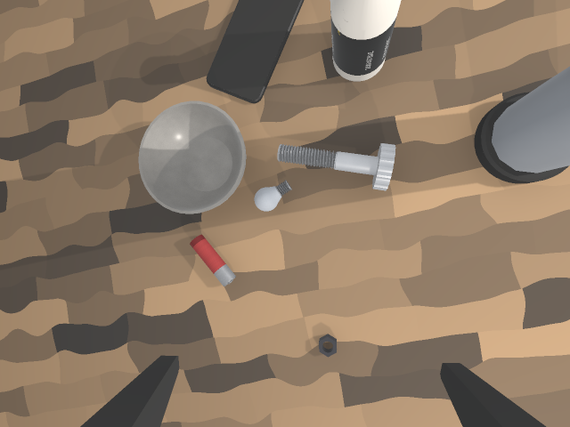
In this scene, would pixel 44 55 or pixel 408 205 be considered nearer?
pixel 408 205

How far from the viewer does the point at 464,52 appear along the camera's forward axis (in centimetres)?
34.8

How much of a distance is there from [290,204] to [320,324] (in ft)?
0.463

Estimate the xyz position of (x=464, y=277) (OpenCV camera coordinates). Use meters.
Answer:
(0.190, 0.068, 0.342)

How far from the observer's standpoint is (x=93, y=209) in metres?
0.419

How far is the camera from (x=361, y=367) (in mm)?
356

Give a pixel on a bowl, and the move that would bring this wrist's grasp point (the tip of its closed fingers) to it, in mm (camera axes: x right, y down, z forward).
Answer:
[191,157], offset (-122, -118, 287)

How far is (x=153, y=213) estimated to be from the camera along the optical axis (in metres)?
0.404

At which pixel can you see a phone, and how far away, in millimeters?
(252, 47), 380 millimeters

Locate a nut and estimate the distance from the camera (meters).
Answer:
(328, 350), 0.358 meters

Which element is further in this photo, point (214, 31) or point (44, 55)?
point (44, 55)

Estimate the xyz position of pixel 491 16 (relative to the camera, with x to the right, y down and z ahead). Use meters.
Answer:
(0.221, -0.211, 0.345)

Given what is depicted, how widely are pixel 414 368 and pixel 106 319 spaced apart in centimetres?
37.5

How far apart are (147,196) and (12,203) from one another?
0.661 feet

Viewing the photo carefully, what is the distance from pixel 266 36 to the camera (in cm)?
37.8

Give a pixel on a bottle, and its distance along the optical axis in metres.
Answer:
[362, 36], 0.278 metres

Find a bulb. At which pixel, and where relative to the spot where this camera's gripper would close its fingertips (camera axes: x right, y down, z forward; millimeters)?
(271,196), offset (-24, -69, 248)

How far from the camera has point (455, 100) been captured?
0.348 meters

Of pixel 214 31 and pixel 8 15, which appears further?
pixel 8 15

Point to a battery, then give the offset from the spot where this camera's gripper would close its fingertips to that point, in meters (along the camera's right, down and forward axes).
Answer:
[213,260], offset (-0.091, 0.004, 0.265)

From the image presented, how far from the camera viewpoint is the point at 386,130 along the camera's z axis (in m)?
0.360

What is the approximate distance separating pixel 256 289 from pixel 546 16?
427 mm

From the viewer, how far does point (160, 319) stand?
1.307 ft
